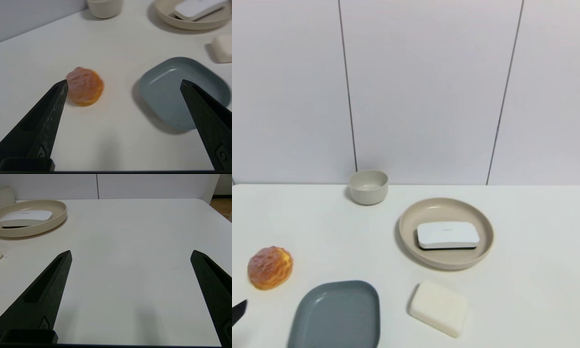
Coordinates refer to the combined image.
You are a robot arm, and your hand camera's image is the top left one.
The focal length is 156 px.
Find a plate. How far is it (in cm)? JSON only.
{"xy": [198, 24], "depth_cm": 34.8}
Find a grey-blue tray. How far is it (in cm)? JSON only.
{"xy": [169, 91], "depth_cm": 29.1}
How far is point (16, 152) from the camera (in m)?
0.063
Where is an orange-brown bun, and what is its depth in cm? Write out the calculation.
Position in the image: (85, 87)
Endpoints: (83, 67), (87, 106)
Apparent size = sqrt((87 - 83)^2 + (106 - 67)^2) = 39 px
Physical size: about 7.4 cm
Distance = focal length * physical size / apparent size = 156 * 7.4 / 39 = 29.6 cm
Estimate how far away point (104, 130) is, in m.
0.278
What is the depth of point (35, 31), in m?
0.477
